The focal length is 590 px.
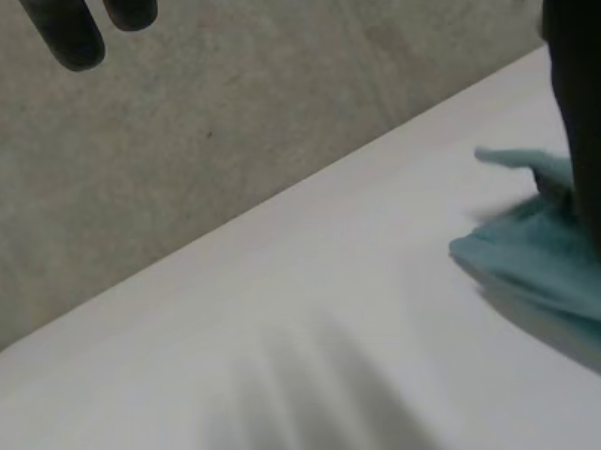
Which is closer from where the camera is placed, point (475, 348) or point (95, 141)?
point (475, 348)

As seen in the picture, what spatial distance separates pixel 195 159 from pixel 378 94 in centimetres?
23.3

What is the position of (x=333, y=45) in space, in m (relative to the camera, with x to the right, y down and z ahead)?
(0.039, -0.212, 0.676)

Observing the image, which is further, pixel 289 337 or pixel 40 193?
pixel 40 193

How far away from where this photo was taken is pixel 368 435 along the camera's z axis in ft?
0.874

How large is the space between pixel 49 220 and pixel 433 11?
0.510 metres

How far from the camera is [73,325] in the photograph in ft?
2.028

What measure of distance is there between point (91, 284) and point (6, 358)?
4.49 inches

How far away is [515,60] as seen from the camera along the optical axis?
734mm

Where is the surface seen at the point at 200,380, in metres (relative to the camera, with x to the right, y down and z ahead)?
(-0.065, 0.101, 0.384)

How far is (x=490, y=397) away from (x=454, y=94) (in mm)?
543

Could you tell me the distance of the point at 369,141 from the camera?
71.3cm

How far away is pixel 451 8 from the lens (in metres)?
0.699

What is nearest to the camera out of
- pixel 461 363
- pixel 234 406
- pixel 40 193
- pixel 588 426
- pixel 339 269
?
pixel 588 426

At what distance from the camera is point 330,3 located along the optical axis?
0.664 meters

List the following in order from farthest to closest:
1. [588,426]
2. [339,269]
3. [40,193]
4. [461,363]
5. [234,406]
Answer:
[40,193], [339,269], [234,406], [461,363], [588,426]

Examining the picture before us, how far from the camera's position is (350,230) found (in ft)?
1.599

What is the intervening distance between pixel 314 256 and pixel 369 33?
0.333 meters

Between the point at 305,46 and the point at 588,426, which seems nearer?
the point at 588,426

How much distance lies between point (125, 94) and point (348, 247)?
330 mm

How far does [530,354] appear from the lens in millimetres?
262

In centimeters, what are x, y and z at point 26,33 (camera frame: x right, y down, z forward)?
(-28.6, -20.0, 59.8)

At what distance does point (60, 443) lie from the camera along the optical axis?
1.313 ft
